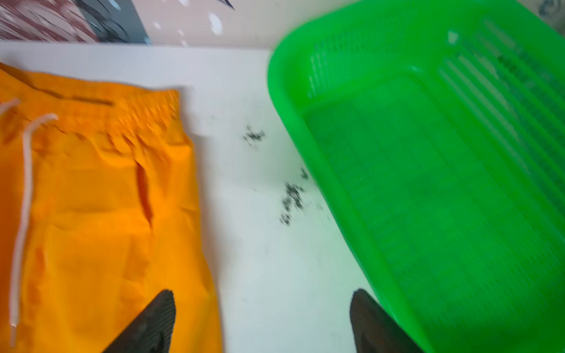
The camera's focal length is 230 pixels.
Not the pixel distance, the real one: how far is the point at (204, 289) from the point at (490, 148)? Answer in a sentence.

The 3D distance between the point at (204, 289) and the point at (490, 148) comes to 14.2 inches.

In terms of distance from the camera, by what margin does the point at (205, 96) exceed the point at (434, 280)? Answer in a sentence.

Depth-wise, the point at (205, 96) exceeds the point at (434, 280) by 2.5 inches.

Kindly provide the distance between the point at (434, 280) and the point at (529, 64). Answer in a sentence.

In the real scene, the point at (434, 280) and the point at (529, 64) are separated by 8.9 inches, point to point.

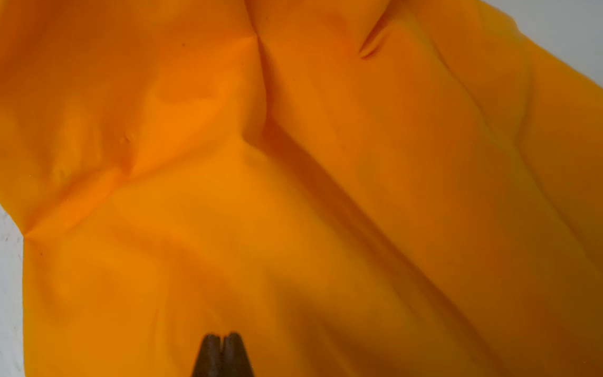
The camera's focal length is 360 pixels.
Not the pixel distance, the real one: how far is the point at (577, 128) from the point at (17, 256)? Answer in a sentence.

The 3D distance between the point at (577, 128) and the point at (17, 256) comes to 11.2 inches.

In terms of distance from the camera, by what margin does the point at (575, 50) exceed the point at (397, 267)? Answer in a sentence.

Depth-wise, the point at (575, 50) exceeds the point at (397, 267) by 2.2 inches.

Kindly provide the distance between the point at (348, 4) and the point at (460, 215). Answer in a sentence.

In the real scene, the point at (348, 4) and the point at (460, 215) are separated by 4.1 inches, point to point.

